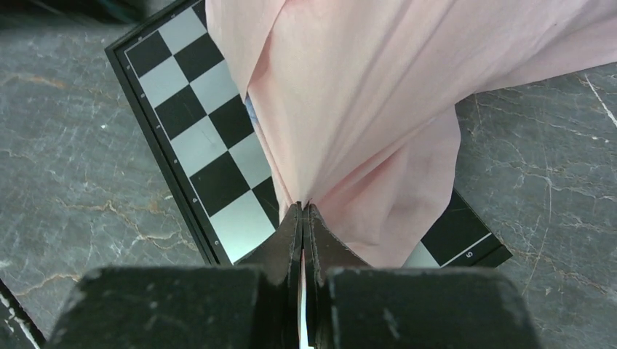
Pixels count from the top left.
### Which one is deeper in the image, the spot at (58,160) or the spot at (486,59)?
The spot at (58,160) is farther.

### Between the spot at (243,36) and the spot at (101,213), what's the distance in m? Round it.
~0.22 meters

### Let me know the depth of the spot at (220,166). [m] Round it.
0.22 meters from the camera.

